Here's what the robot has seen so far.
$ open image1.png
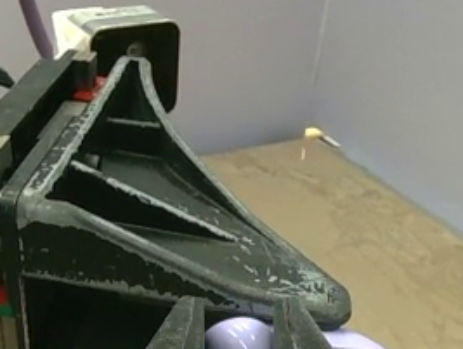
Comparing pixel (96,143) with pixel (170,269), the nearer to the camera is pixel (170,269).
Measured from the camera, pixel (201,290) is 15.9 centimetres away.
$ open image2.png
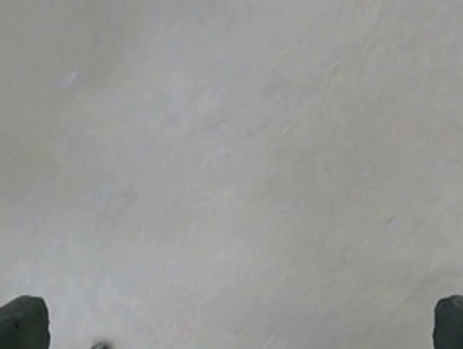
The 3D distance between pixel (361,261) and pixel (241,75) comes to 7.1 centimetres.
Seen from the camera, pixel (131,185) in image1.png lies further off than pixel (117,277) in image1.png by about 3.3 centimetres.
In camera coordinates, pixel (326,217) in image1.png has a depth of 71.0 centimetres.
